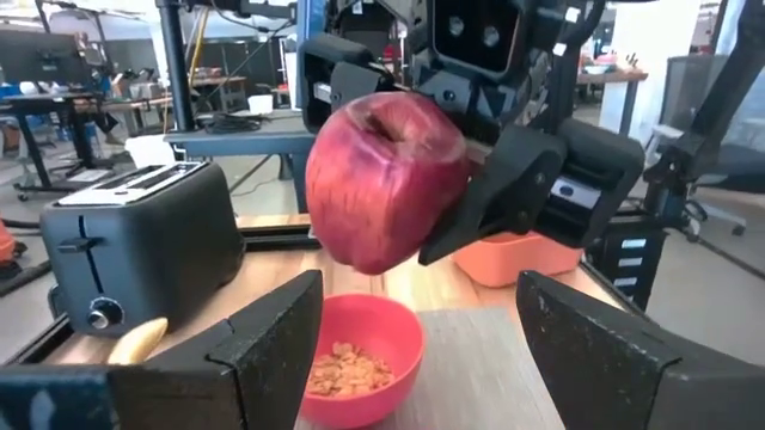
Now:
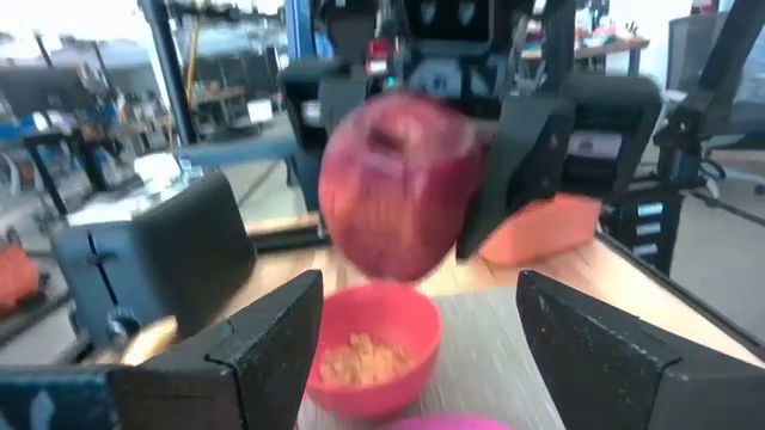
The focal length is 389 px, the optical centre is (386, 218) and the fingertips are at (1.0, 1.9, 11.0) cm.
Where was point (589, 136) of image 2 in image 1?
[572, 183]
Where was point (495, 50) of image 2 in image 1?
[506, 82]
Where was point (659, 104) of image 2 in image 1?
[640, 166]
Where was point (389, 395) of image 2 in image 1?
[368, 408]
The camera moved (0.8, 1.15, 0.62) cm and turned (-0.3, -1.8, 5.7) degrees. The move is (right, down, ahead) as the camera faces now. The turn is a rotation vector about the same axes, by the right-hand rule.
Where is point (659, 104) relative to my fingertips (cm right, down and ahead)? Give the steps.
Match in image 1: (640, 166)
Lens distortion: small
Corrected for the turn = (640, 166) rotated by (0.3, 1.8, -5.7) degrees = (651, 137)
Shift in y = 137 − 104 = 33 px
Pixels from centre = 137 − 218 = -81 px
Depth = (focal length × move down − pixels from centre × move ahead) ÷ shift = (389 × 1.15 − (-81) × 0.62) ÷ 33 = (447.35 − (-50.22)) ÷ 33 = 497.57 ÷ 33 = 15.1 cm
Right of the camera ≈ 10.8 cm
Down from the camera ≈ -4.5 cm
From the fingertips = (right, down, depth) − fingertips = (10.8, -4.5, 15.1) − (1.0, 1.9, 11.0) = (9.8, -6.4, 4.1) cm
Is that point where the fingertips would close? no
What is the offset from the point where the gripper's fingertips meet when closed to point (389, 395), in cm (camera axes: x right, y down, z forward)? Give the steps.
Match in image 1: (368, 408)
Lens distortion: small, but the point shifts too little to triangulate reliably
Estimated depth ≈ 30.6 cm
Right of the camera ≈ 0.2 cm
Down from the camera ≈ 14.1 cm
From the fingertips = (right, down, depth) − fingertips = (0.2, 14.1, 30.6) − (1.0, 1.9, 11.0) = (-0.8, 12.2, 19.6) cm
Is that point where the fingertips would close? no
